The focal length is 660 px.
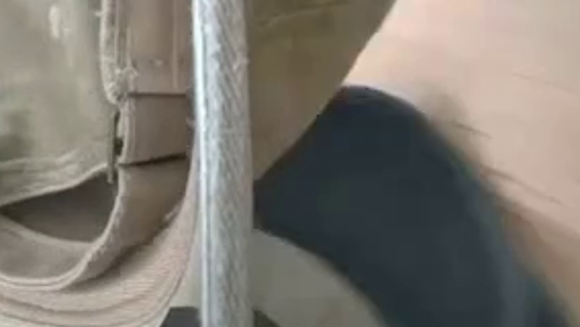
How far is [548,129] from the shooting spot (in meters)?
0.241

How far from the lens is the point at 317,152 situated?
11.70 inches

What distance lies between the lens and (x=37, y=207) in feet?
0.572

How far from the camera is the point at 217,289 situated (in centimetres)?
7.9

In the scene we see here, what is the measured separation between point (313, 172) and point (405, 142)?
0.157 feet

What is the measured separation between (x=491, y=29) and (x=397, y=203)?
70mm

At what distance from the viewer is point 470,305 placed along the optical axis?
23.8cm

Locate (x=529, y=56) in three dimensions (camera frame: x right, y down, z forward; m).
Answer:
(0.078, -0.035, 0.247)

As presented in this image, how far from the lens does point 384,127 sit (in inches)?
10.67

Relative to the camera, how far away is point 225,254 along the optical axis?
0.260 ft

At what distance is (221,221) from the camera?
80 mm

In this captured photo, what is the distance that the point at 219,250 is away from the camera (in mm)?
79

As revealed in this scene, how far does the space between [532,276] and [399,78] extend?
0.095m

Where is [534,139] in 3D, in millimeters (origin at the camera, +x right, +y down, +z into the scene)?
(79, -7, 244)

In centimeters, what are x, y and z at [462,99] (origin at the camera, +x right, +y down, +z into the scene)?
(6.1, -2.3, 26.6)
